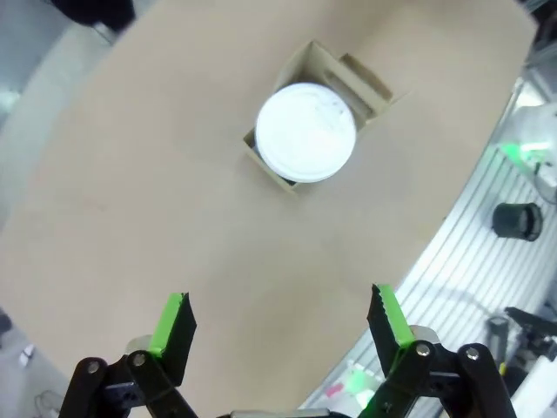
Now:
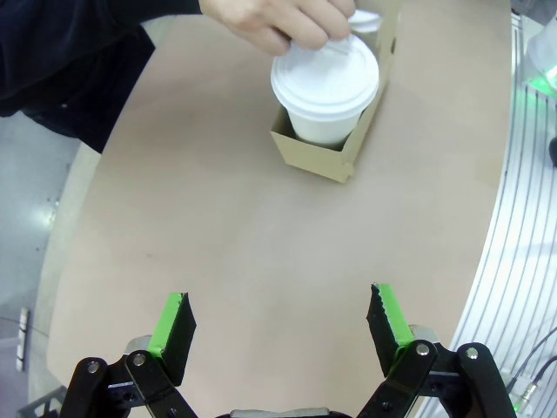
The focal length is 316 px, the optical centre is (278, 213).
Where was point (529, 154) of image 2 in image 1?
[473, 210]
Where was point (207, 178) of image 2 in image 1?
[173, 154]
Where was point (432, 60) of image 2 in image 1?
[417, 107]
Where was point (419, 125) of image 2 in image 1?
[379, 165]
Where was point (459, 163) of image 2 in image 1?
[402, 210]
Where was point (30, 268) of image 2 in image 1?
out of view
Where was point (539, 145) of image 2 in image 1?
[485, 205]
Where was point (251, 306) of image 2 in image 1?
[185, 280]
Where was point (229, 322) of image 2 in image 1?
[163, 288]
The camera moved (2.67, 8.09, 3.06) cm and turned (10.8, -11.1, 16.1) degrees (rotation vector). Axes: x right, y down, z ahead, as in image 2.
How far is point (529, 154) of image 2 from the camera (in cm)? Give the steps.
Match in image 1: (473, 210)
Lens distortion: too large to triangulate
Depth by eye ≈ 48.6 cm
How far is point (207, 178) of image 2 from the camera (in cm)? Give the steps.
Match in image 1: (173, 154)
Lens distortion: small
With the camera's turn undone = (173, 154) rotated by (-10.8, 11.1, -16.1) degrees = (234, 236)
Shift in y = 236 − 178 = 58 px
Pixels from centre = 236 − 213 = 23 px
Depth = (focal length × move down − pixels from centre × move ahead) / shift = (316 × 8.09 − 23 × 3.06) / 58 = (2556.44 − 70.38) / 58 = 2486.06 / 58 = 42.9 cm
